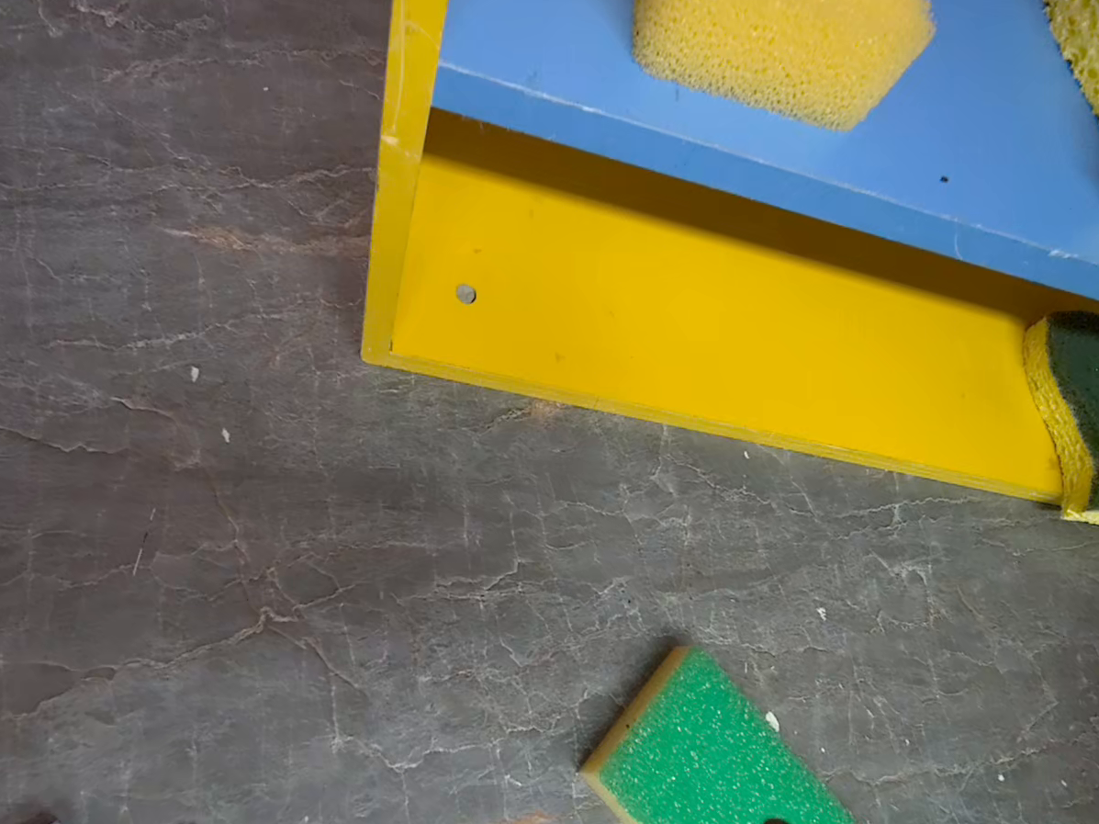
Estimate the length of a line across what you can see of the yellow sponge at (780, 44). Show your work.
True size ~ 7.1 cm
Opposite edges: (634, 44), (926, 44)
Apparent size = 926 - 634 = 292 px
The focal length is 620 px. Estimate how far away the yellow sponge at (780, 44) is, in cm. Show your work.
Distance from the camera = focal length * true size / apparent size = 620 * 7.1 / 292 = 15.1 cm
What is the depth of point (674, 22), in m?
0.153
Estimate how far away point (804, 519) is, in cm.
31.2
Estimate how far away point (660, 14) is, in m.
0.154
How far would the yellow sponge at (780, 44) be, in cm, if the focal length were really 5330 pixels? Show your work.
Distance from the camera = focal length * true size / apparent size = 5330 * 7.1 / 292 = 129.6 cm
